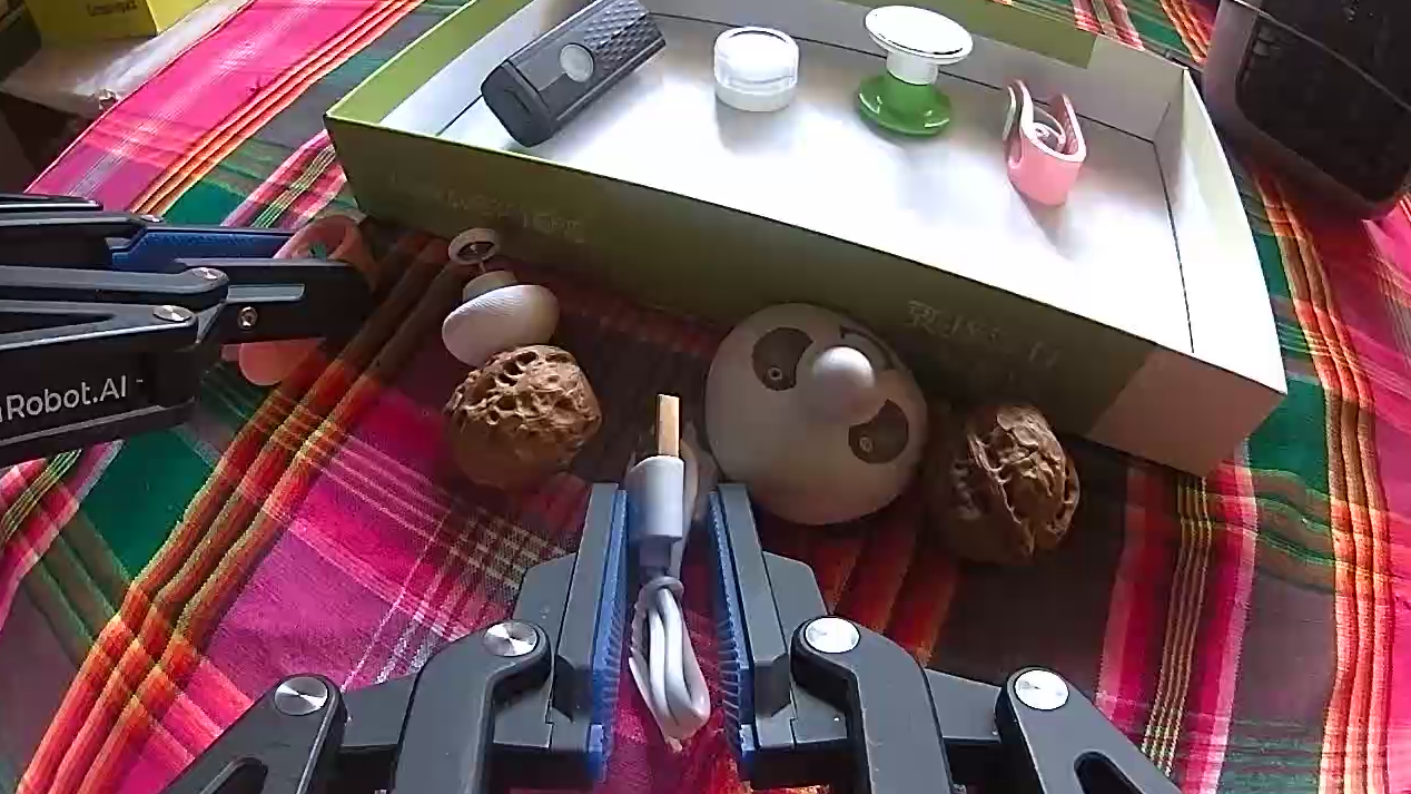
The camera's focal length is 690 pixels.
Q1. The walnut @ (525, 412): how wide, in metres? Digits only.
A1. 0.029

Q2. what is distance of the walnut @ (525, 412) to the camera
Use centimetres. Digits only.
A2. 12.0

